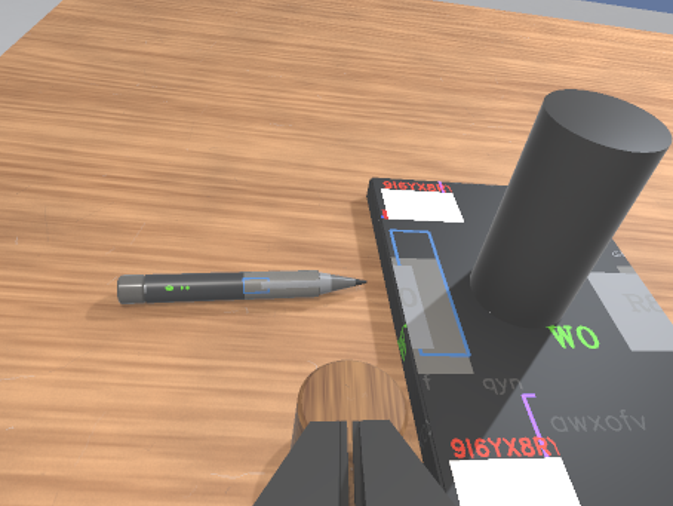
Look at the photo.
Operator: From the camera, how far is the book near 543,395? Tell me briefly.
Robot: Maybe 8.0 inches.
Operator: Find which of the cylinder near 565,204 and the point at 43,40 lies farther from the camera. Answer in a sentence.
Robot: The point at 43,40 sits farther back.
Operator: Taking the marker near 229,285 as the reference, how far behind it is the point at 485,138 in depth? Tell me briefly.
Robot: Estimated 6.0 inches.
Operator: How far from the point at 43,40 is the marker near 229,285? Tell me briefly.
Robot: Close to 11.8 inches.
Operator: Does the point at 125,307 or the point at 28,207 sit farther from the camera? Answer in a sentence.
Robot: I think the point at 28,207.
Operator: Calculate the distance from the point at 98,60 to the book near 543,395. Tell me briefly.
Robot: Around 14.6 inches, point to point.
